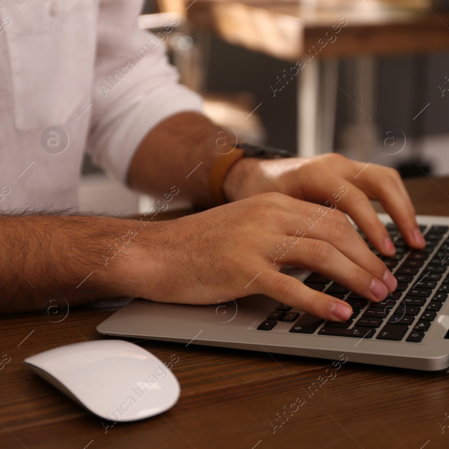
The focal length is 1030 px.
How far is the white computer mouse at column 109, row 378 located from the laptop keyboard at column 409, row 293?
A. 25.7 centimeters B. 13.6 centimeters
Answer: A. 25.7 centimeters
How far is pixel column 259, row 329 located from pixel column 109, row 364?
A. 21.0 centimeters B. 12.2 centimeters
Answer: B. 12.2 centimeters
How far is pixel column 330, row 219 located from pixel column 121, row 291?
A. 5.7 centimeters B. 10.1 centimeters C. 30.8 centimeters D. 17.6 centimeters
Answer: D. 17.6 centimeters
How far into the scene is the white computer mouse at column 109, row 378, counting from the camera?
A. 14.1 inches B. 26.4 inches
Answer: B. 26.4 inches
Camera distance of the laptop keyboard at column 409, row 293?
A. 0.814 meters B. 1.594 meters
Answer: A. 0.814 meters
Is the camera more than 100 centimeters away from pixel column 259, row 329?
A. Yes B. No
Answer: B. No
